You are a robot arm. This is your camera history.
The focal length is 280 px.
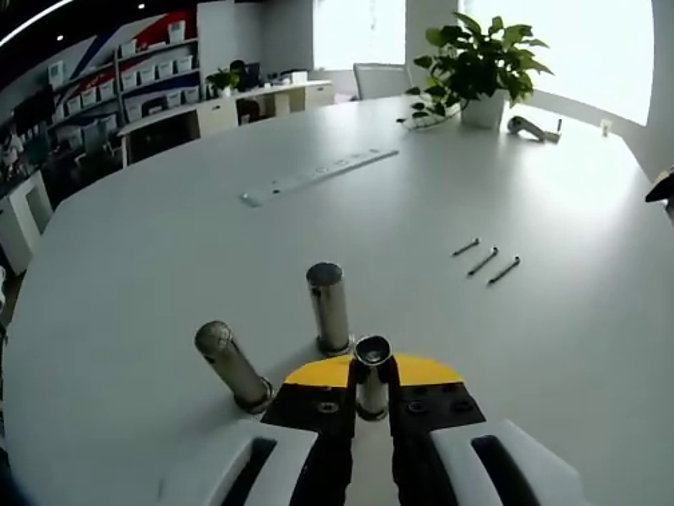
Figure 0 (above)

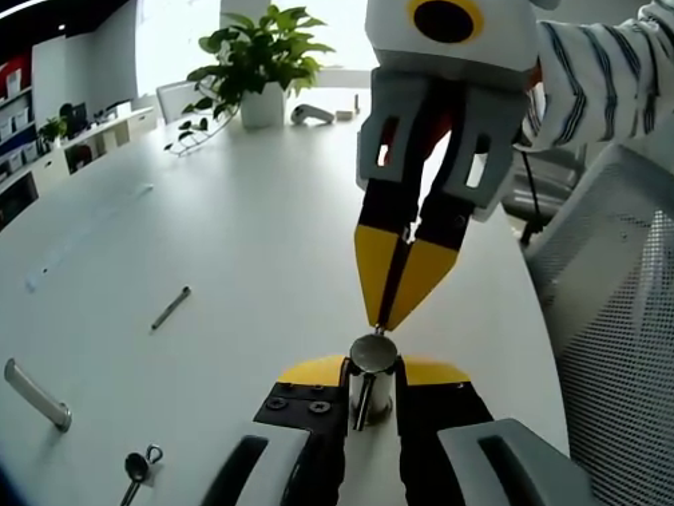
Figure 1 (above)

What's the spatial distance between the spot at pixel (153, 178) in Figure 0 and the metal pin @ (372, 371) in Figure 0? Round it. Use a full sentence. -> From the spot at pixel (153, 178) in Figure 0 to the metal pin @ (372, 371) in Figure 0 it is 62cm.
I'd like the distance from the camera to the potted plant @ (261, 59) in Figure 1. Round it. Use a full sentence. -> The photo places the potted plant @ (261, 59) in Figure 1 at a depth of 59cm.
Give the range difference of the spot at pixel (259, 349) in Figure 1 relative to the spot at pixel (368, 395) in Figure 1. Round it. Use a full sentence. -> Seen from the camera, the spot at pixel (259, 349) in Figure 1 lies further off than the spot at pixel (368, 395) in Figure 1 by about 7cm.
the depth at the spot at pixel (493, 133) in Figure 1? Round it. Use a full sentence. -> The spot at pixel (493, 133) in Figure 1 is at a depth of 11cm.
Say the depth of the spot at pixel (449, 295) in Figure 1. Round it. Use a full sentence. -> Looking through the camera, the spot at pixel (449, 295) in Figure 1 is about 22cm away.
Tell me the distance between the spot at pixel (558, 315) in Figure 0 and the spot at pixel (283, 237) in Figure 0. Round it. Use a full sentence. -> The actual distance between the spot at pixel (558, 315) in Figure 0 and the spot at pixel (283, 237) in Figure 0 is close to 28cm.
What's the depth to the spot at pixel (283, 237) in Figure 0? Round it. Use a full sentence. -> Relative to the camera, the spot at pixel (283, 237) in Figure 0 sits at a depth of 30cm.
